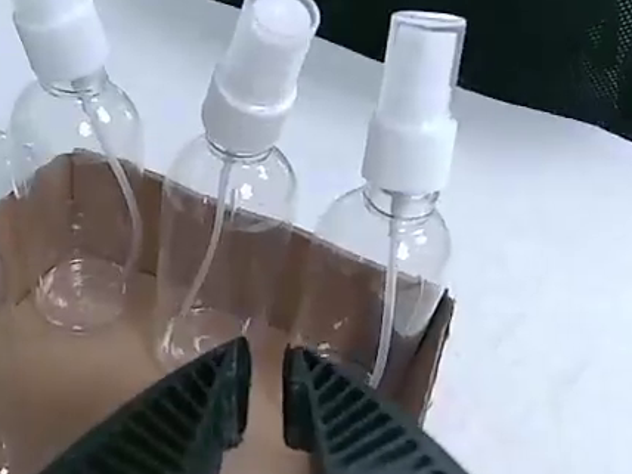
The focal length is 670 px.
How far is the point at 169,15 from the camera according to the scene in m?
0.455

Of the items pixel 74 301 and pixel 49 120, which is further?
pixel 74 301

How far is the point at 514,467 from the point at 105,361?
0.158m

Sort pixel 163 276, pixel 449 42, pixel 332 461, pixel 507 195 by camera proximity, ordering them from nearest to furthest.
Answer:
pixel 332 461
pixel 449 42
pixel 163 276
pixel 507 195

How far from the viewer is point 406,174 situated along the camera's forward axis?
6.87 inches

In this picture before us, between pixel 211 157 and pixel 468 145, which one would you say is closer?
pixel 211 157

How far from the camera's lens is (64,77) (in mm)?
185

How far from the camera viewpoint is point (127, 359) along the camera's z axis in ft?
0.827

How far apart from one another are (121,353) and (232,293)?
0.063 m

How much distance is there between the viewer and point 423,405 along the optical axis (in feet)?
0.694

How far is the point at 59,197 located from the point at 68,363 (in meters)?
0.065

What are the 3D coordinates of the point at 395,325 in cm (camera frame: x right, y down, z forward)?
(2.4, 2.7, 20.6)

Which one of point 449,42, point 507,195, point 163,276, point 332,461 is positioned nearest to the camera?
point 332,461

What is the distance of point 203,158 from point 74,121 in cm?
4.2

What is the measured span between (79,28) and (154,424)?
11.9 centimetres

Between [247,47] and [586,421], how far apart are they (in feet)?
0.680

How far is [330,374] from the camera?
4.79 inches

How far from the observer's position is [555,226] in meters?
0.363

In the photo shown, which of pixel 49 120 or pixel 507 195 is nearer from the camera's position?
pixel 49 120

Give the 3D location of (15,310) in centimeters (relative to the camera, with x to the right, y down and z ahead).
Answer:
(-11.8, 2.9, 25.7)

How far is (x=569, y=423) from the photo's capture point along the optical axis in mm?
272

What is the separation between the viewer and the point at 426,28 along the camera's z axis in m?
0.157

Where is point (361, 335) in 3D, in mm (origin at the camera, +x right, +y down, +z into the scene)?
(14, 31, 213)
